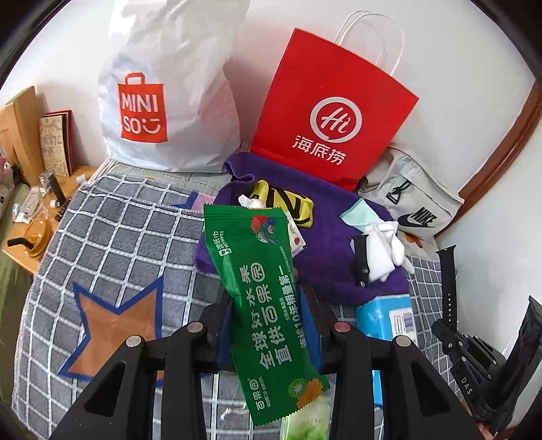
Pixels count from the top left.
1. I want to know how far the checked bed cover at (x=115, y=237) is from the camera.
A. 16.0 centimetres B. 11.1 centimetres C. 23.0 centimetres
C.
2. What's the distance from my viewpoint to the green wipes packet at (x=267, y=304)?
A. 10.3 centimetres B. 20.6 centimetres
A.
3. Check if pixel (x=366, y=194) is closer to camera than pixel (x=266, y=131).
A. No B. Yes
A.
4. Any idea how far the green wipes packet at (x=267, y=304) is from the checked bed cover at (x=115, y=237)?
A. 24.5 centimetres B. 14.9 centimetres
A.
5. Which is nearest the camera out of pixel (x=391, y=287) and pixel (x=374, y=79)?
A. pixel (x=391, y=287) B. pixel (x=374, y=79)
B.
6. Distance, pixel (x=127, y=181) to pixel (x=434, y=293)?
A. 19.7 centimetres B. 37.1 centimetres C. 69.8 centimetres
C.
